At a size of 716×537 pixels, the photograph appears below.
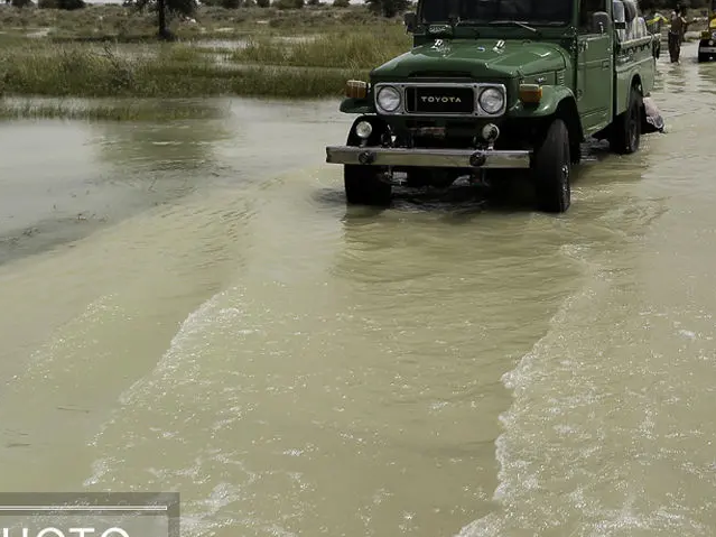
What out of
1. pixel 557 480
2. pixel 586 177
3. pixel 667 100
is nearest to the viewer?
pixel 557 480

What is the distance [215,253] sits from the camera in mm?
8504

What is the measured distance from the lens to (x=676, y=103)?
20496 millimetres

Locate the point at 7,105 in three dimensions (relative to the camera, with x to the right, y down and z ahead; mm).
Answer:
(-6356, -2946, 20712)

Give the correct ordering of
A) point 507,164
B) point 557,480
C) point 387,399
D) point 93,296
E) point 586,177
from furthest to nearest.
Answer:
point 586,177 > point 507,164 > point 93,296 > point 387,399 > point 557,480

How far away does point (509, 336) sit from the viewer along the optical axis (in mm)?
6186

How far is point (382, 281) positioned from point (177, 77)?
62.3ft

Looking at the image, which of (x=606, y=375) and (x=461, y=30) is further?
(x=461, y=30)

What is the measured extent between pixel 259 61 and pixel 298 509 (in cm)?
2719

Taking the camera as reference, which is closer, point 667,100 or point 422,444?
point 422,444

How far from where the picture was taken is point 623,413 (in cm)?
498

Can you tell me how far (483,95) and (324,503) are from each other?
5811 mm

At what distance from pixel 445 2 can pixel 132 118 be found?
9.29 meters

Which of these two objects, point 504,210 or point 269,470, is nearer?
point 269,470

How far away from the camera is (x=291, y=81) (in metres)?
24.6

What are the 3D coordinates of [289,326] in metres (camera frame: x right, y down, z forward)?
(-0.39, 0.34, 6.46)

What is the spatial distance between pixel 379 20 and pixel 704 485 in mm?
62353

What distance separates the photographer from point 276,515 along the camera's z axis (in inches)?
161

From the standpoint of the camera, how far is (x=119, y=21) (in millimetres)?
59193

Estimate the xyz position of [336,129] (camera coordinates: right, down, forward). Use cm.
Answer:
(-32, -215, 1741)

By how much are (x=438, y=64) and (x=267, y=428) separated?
528 centimetres

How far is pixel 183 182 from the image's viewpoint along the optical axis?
1225 cm

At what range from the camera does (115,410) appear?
513 cm
